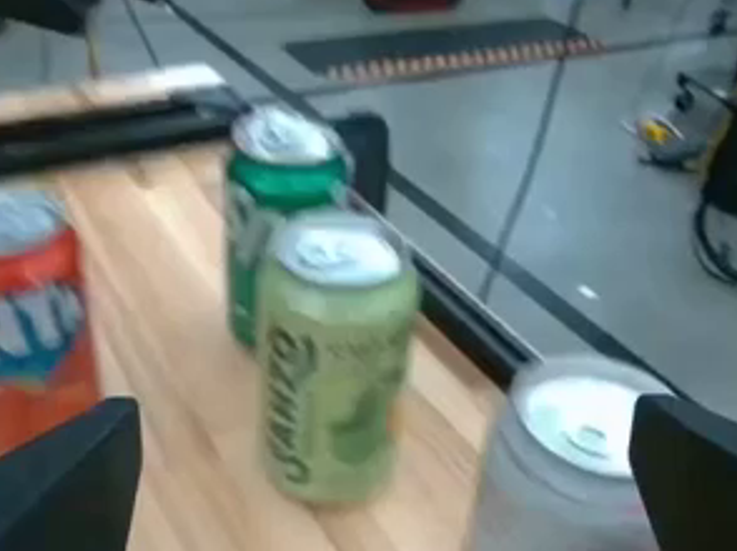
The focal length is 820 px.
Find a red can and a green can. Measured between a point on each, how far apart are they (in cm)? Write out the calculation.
Red can: pixel (6, 281), depth ≈ 31.9 cm
Green can: pixel (339, 289), depth ≈ 30.9 cm
Offset across the image ≈ 13.1 cm
Depth offset = 31.9 − 30.9 = 1.0 cm
Distance = √(offset across the image² + depth offset²) = √(13.1² + 1.0²) = 13.1 cm
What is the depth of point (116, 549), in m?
0.096
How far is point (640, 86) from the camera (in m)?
3.236
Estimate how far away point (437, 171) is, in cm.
251.5
